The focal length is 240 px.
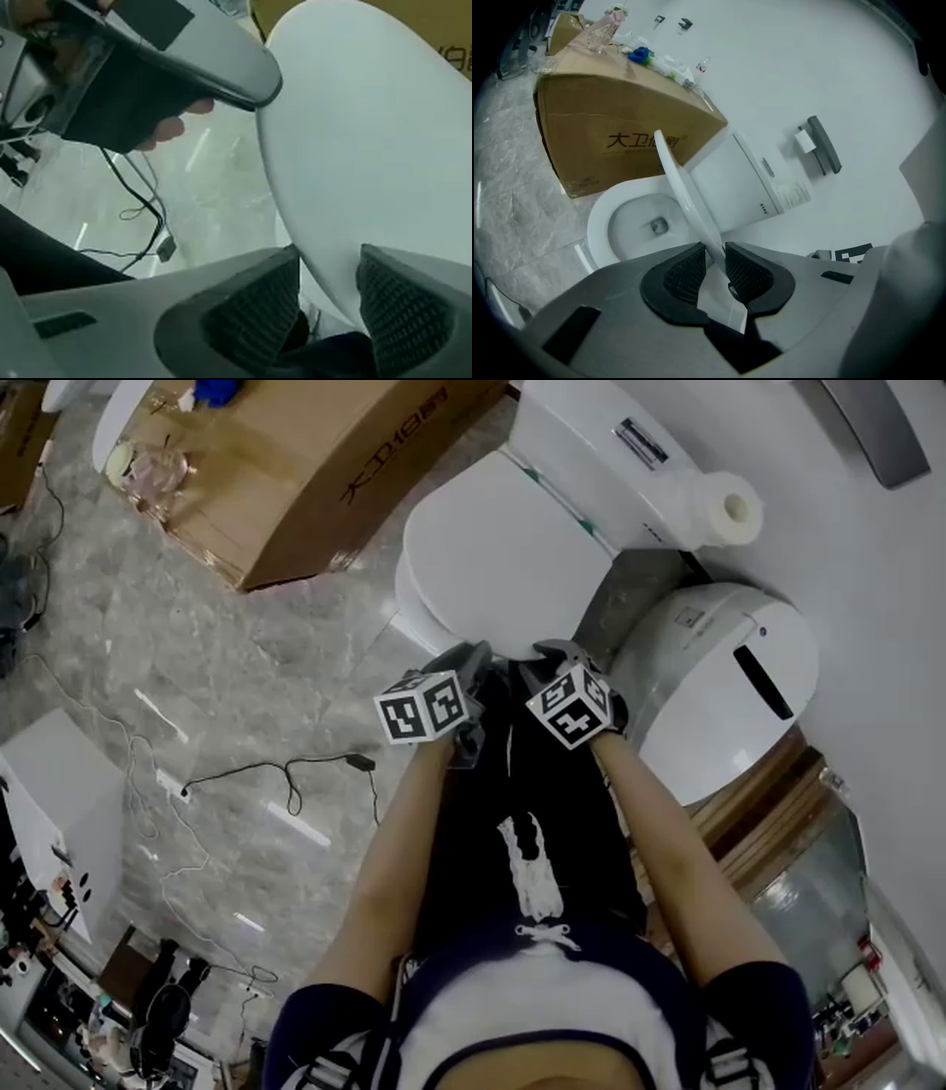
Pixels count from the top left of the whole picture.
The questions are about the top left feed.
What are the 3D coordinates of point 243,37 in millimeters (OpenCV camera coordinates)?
(-1, -62, 90)

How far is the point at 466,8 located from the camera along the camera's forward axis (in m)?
0.225

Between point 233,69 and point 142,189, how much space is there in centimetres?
132.5

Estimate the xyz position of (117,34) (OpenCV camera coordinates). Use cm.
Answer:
(-4.9, -5.4, 8.3)

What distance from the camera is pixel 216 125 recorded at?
1300 mm

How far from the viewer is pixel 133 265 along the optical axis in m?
1.113

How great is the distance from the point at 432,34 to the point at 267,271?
0.547 m

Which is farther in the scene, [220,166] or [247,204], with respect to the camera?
[220,166]

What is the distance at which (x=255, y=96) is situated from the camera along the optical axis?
10.4cm

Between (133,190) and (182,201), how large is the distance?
0.373m

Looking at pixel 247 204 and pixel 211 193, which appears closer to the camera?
pixel 247 204

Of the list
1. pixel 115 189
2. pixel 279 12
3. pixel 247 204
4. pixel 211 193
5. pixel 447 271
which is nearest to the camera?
pixel 447 271

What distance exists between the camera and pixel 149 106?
12.4cm

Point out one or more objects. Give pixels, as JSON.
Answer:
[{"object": "lid", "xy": [394, 158]}]

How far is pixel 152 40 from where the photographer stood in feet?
0.278

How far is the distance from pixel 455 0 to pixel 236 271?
0.548 meters

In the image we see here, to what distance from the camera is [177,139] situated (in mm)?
1397

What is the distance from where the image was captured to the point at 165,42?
0.086 m
